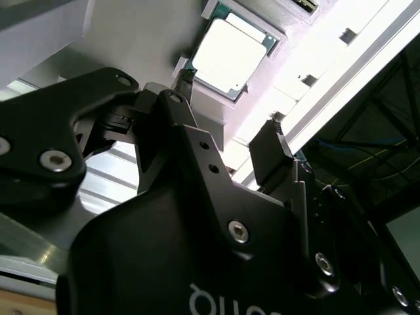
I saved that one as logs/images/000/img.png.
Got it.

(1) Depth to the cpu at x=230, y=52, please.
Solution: 17.9cm
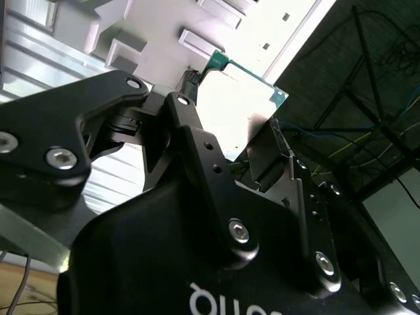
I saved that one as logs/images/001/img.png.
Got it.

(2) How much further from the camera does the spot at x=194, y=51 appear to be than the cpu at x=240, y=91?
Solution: 19.3cm
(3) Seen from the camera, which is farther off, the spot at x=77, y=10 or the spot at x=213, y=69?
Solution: the spot at x=77, y=10
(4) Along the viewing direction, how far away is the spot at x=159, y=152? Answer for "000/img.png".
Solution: 10.3cm
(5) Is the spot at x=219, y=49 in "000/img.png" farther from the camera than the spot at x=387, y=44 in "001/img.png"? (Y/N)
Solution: N
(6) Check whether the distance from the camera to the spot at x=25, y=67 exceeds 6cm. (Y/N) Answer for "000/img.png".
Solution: Y
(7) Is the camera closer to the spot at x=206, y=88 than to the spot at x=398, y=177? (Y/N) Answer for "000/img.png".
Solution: Y
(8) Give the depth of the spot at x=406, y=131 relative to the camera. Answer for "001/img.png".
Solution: 136.3cm
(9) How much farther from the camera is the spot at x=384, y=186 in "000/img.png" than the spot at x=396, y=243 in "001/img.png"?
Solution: 32.2cm
